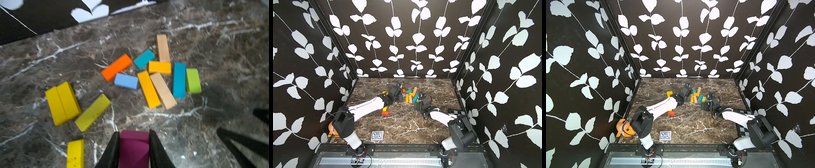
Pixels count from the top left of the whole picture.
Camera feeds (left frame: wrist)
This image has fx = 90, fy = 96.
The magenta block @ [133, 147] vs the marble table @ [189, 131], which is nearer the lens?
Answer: The magenta block.
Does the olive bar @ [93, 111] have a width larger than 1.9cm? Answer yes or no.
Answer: Yes.
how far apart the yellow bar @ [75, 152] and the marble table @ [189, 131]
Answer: 26.0cm.
